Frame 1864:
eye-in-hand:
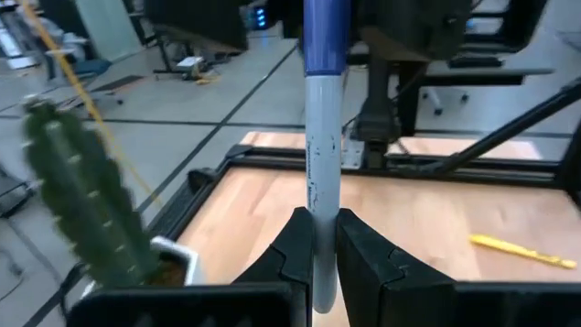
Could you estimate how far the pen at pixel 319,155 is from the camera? Approximately 0.094 meters.
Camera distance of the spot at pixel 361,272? Approximately 0.069 meters.
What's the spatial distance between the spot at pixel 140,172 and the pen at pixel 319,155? Approximately 2.658 meters.
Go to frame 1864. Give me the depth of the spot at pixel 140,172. Approximately 2.440 meters.
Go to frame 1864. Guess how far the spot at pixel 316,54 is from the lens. Approximately 0.087 meters.
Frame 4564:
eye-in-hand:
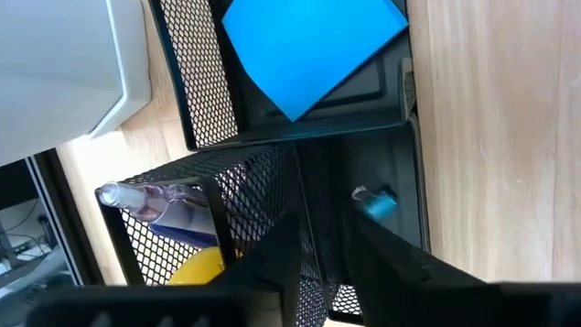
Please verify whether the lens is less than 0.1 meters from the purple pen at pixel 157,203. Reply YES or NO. YES.
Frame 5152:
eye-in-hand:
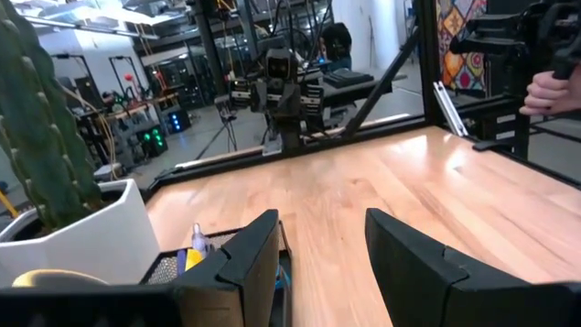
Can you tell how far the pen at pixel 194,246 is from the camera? Approximately 0.257 meters.
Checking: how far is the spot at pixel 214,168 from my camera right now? Approximately 0.787 meters.
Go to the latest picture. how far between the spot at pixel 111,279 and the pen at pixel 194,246 Approximately 0.139 meters.
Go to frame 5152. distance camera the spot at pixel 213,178 Approximately 0.760 meters.
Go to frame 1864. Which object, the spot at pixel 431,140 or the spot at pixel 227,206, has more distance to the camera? The spot at pixel 431,140.
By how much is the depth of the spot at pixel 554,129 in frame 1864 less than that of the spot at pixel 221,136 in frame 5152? 2.471 meters.
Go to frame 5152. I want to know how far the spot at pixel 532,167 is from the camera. Approximately 0.457 meters.
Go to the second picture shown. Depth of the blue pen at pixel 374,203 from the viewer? Approximately 0.165 meters.
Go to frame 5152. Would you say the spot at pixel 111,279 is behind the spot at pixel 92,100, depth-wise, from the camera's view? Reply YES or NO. NO.
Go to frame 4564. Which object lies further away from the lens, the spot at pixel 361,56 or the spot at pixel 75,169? The spot at pixel 75,169.
